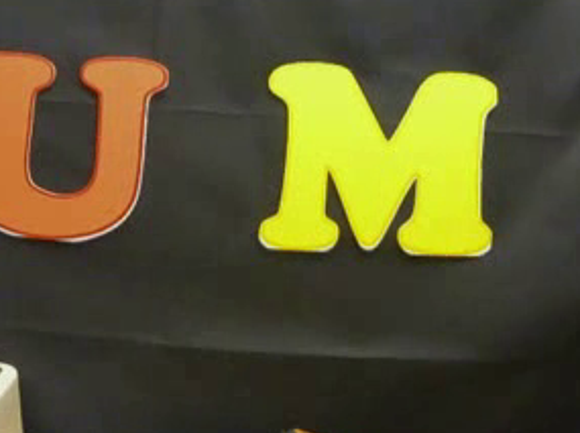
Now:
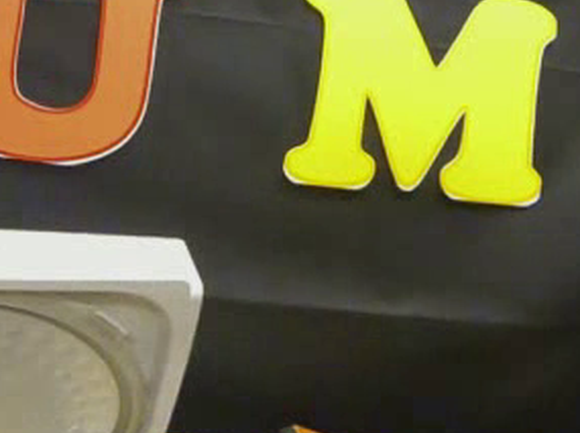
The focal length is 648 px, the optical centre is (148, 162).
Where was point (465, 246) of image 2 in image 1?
[426, 294]
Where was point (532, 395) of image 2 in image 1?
[505, 425]
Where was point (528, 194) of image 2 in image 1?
[480, 245]
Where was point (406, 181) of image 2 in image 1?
[367, 242]
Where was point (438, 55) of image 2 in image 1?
[390, 130]
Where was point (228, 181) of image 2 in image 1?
[213, 250]
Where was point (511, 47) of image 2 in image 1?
[456, 117]
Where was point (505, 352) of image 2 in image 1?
[474, 387]
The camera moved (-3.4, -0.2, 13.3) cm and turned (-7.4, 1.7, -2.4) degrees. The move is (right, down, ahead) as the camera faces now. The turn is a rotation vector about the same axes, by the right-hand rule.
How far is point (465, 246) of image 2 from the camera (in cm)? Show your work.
In image 1: (426, 294)
Lens distortion: too large to triangulate
Depth ≈ 71.9 cm
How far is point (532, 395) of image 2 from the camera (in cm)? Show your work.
In image 1: (505, 425)
Lens distortion: too large to triangulate
Depth ≈ 72.6 cm
